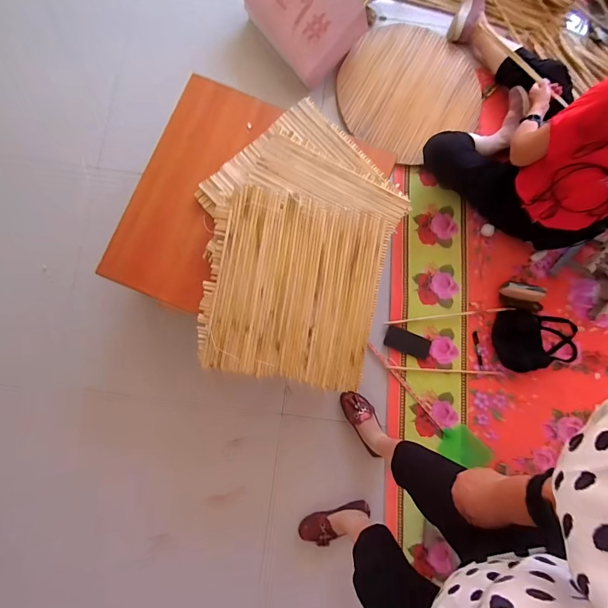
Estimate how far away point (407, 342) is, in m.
1.254
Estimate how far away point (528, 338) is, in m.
1.246
